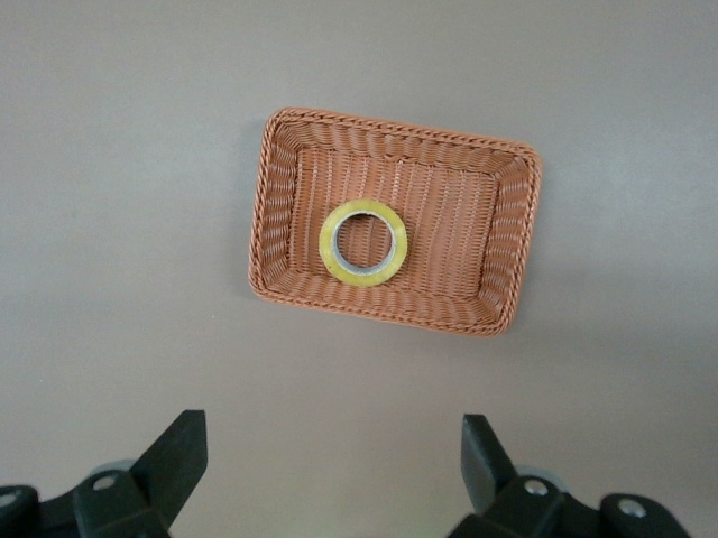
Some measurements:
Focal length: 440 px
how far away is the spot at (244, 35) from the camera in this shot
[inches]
~22.7in

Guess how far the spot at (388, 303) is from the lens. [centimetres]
~58.6cm

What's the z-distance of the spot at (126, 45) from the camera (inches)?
~23.1in

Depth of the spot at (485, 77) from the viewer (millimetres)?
~569mm

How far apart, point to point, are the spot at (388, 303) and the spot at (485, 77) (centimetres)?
~32.4cm

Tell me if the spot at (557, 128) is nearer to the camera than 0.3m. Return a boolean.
false

